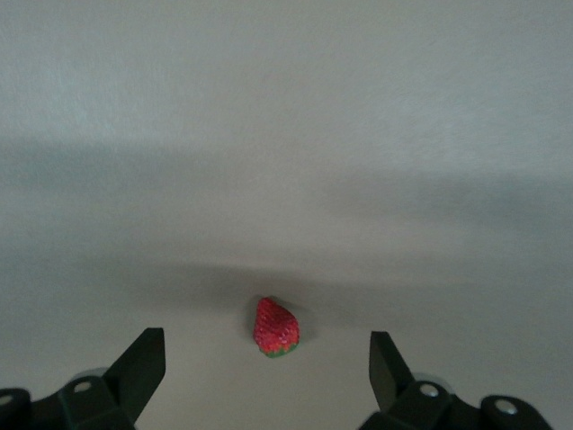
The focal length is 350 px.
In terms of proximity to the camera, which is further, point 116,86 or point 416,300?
point 416,300

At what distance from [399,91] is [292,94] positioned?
0.217ft

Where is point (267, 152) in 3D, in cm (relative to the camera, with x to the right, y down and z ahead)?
(-1.2, -4.0, 22.1)

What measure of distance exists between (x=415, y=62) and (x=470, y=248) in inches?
4.99

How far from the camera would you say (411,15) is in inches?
8.13

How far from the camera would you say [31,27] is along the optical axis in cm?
20.9

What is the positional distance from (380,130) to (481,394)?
20.8cm

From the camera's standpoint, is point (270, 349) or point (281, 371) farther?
point (281, 371)

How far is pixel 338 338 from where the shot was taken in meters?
0.245

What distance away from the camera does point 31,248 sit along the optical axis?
0.234 meters

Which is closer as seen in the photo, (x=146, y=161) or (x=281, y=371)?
(x=146, y=161)

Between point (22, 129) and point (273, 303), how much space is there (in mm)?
194

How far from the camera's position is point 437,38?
209 millimetres

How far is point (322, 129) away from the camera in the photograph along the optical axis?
0.718ft

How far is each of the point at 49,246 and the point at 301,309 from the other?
17.6 centimetres

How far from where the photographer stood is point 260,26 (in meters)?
0.208

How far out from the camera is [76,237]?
0.762 feet

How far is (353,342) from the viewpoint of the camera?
0.807 ft

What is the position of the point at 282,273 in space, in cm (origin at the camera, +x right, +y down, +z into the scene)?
(-0.2, 3.9, 23.7)

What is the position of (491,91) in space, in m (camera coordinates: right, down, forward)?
(0.127, -0.077, 0.214)

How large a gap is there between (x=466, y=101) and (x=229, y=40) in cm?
15.0
